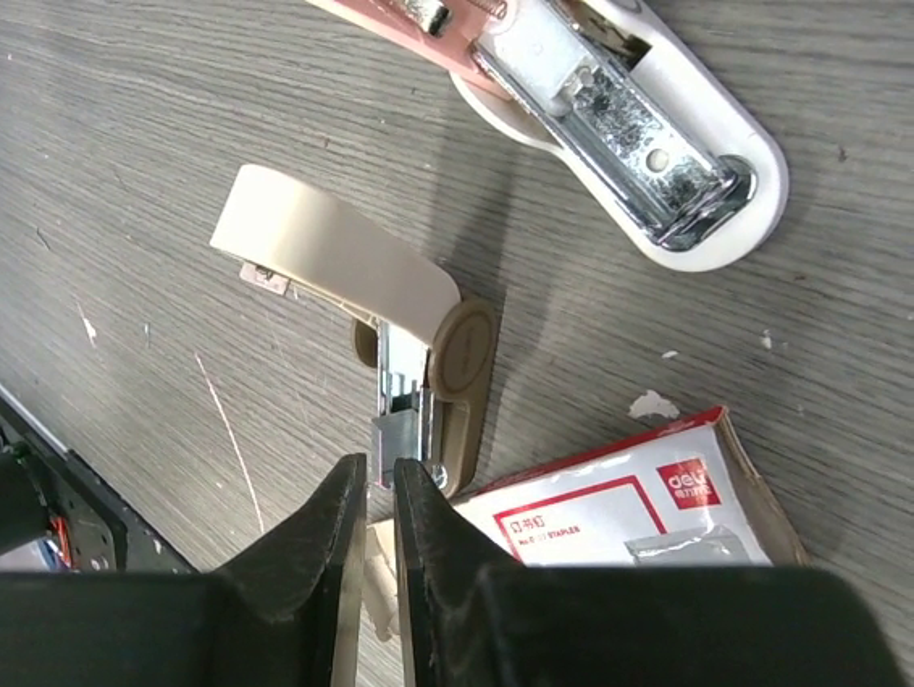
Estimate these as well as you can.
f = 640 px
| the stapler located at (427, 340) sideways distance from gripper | Right by 1 centimeter. |
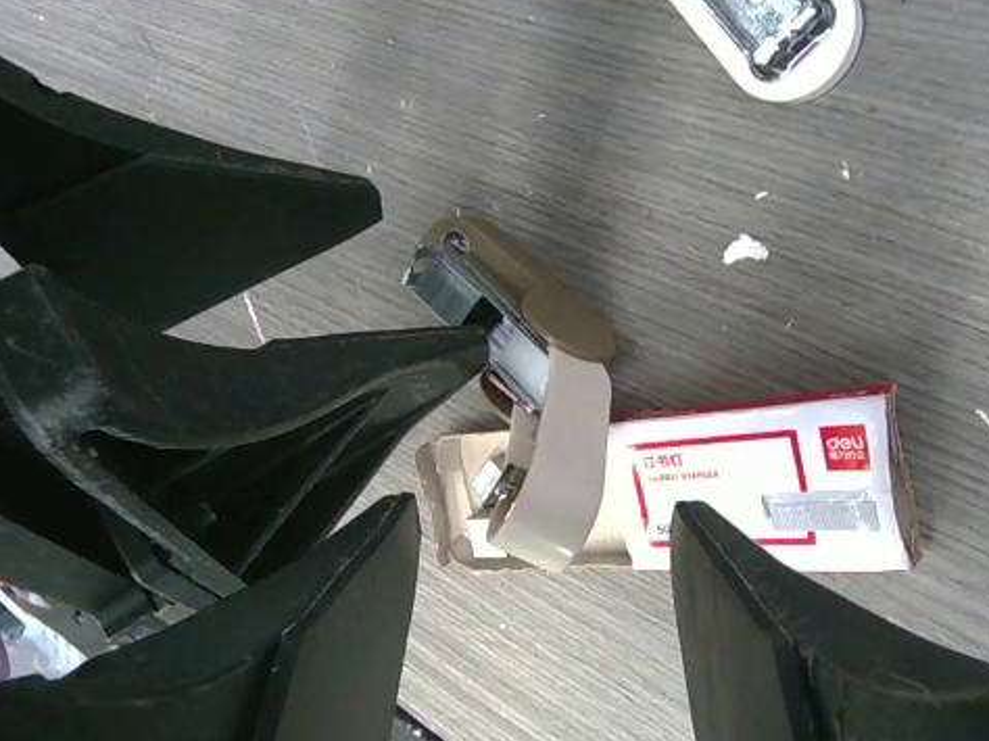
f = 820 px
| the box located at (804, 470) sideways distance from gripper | Right by 6 centimeters. |
